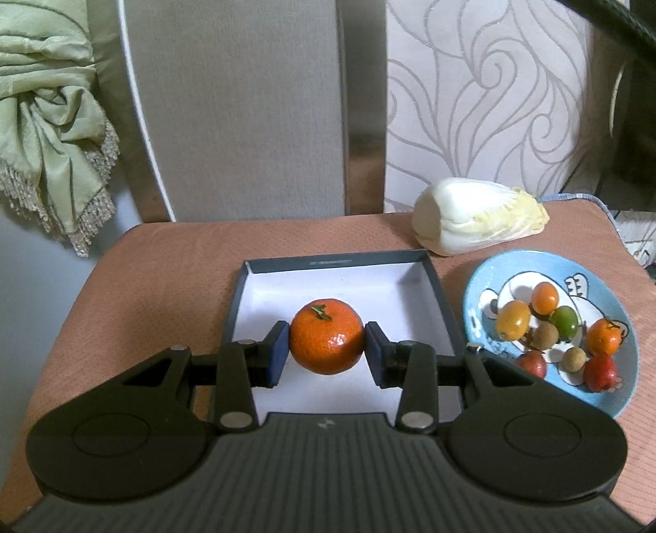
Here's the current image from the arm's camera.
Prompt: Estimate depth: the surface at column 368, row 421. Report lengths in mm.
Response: about 62 mm

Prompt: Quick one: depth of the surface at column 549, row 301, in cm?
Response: about 23.2 cm

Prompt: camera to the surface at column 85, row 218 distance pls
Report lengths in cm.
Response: about 32.9 cm

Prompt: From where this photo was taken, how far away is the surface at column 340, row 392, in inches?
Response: about 8.4 in

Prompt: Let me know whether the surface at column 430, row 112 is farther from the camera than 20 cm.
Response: yep

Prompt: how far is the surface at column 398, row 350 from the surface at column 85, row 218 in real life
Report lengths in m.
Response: about 0.437 m

